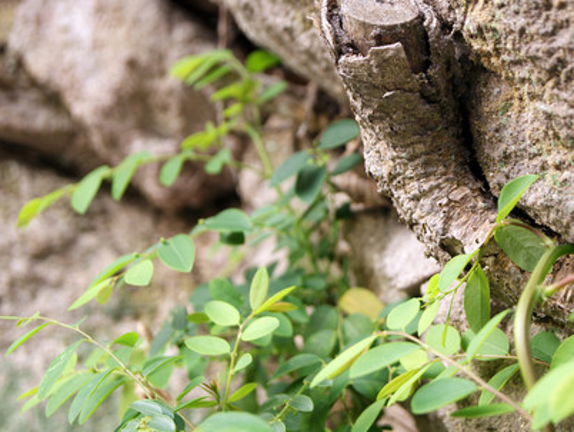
The nearer to the camera, of the weathered stone near column 117, row 67 and the plant stem near column 467, row 372, is the plant stem.
The distance separating the plant stem near column 467, row 372 and the weathered stone near column 117, row 67 is roughly 58.4 cm.
